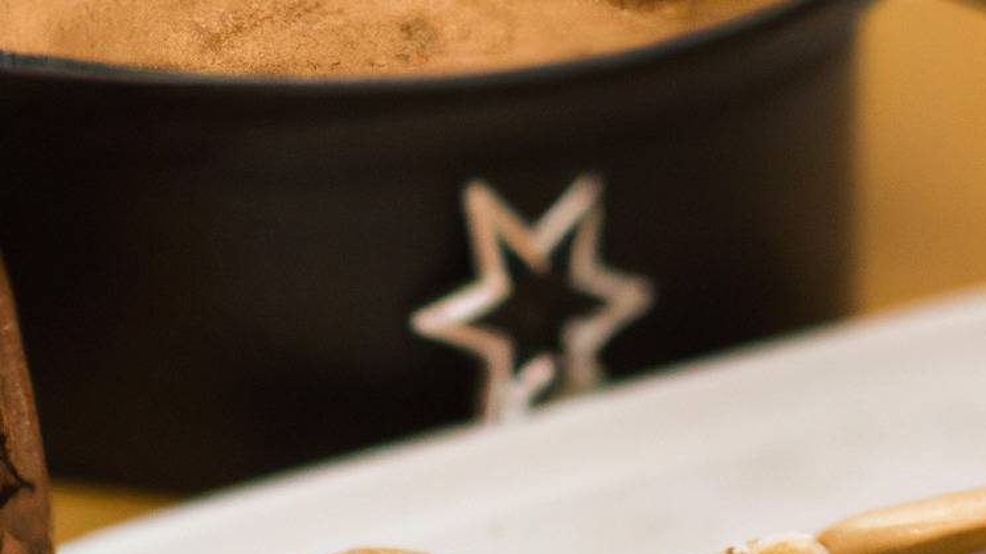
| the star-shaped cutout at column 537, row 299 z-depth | 52 centimetres. |
